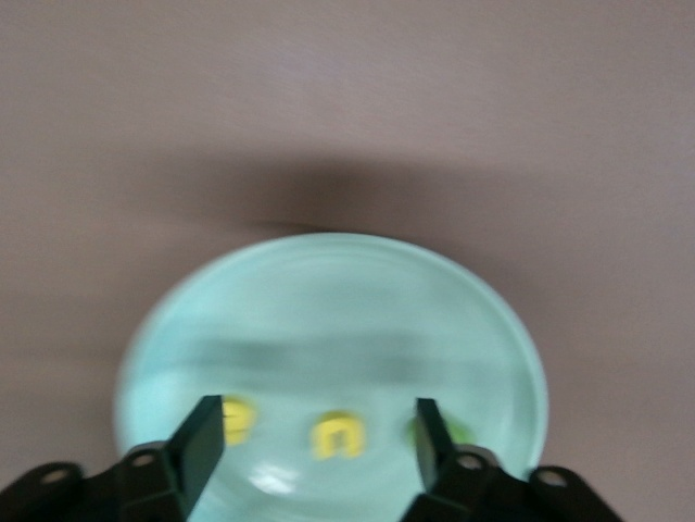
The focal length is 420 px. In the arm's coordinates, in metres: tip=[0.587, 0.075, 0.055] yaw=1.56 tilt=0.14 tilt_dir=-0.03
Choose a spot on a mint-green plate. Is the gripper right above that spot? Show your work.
Mint-green plate: pixel (315, 328)
Spot straight below the gripper: (328, 353)
Error right in the image ≈ -0.006 m
Error up in the image ≈ 0.014 m
Image right, in the arm's axes = (cos(yaw), sin(yaw)) = (cos(1.56), sin(1.56)) = (0.011, 1.000)
Image up, in the arm's axes = (-sin(yaw), cos(yaw)) = (-1.000, 0.011)
Move = error right · image right + error up · image up = -0.006 · (0.011, 1.000) + 0.014 · (-1.000, 0.011) = (-0.014, -0.006) m
Goal = tip + move = (0.587, 0.075) + (-0.014, -0.006) = (0.573, 0.069) m
Distance to move = √((-0.014)² + (-0.006)²) = 0.015 m
Lined up (within 0.02 m)? 0.015 < 0.02, so yes
